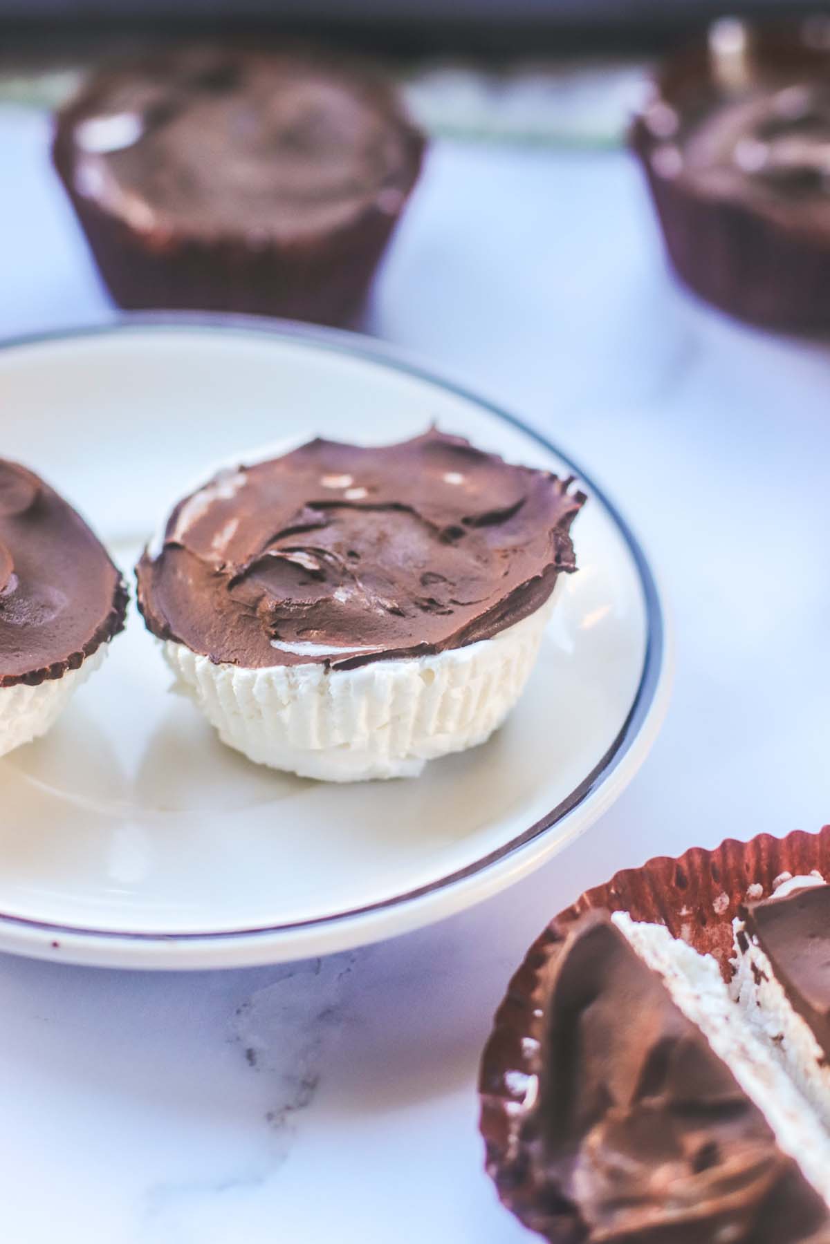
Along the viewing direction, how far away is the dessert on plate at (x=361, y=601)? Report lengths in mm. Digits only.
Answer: 301
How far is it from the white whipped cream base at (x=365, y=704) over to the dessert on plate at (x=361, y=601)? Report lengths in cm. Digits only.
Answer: 1.6
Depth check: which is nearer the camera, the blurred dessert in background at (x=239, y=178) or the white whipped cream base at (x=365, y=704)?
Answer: white whipped cream base
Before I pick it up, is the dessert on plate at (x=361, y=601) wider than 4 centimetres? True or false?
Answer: true
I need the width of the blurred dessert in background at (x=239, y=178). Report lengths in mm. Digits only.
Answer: 74
